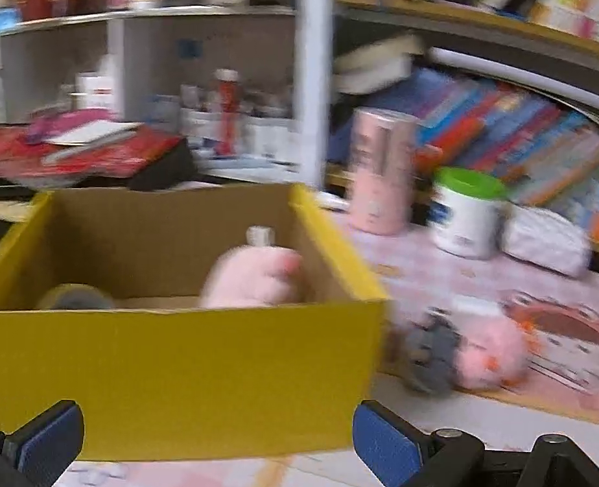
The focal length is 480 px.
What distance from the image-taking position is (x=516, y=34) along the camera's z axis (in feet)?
2.16

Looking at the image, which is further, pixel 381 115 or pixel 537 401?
pixel 381 115

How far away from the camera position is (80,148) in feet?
2.40

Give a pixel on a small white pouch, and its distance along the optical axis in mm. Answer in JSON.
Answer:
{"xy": [548, 247], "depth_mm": 608}

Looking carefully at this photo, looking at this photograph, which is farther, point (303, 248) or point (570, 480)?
point (303, 248)

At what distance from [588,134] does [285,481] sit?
70.6 cm

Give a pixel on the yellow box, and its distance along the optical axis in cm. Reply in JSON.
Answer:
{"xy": [168, 367], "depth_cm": 24.8}

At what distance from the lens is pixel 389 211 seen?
66.1 centimetres

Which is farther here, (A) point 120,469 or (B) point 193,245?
(B) point 193,245

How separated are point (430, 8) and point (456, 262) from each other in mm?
363

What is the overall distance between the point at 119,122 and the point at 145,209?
0.54 meters

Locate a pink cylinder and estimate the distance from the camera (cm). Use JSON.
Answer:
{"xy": [382, 172], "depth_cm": 64.0}

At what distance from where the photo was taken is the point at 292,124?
926 mm

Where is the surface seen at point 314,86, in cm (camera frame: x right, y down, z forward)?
(2.7, -23.8, 71.0)

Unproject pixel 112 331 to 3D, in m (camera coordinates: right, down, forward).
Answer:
(-0.095, 0.044, 0.231)

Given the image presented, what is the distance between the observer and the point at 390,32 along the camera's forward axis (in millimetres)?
750

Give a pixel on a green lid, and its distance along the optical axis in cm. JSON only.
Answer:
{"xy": [472, 181], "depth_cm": 62.2}

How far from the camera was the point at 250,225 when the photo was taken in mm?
454

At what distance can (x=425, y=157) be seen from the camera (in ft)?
2.56

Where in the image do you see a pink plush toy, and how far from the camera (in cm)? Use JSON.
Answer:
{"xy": [253, 279], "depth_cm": 38.3}

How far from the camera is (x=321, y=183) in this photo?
0.76m

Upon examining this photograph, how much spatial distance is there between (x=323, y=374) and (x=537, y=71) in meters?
0.68
